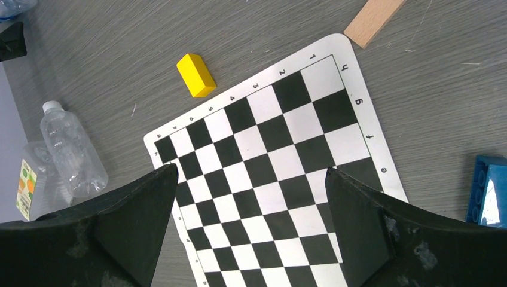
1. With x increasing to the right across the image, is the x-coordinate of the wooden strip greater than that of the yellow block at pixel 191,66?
Yes
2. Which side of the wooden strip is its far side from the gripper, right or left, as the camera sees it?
Right
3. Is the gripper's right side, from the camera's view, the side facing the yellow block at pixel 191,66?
No
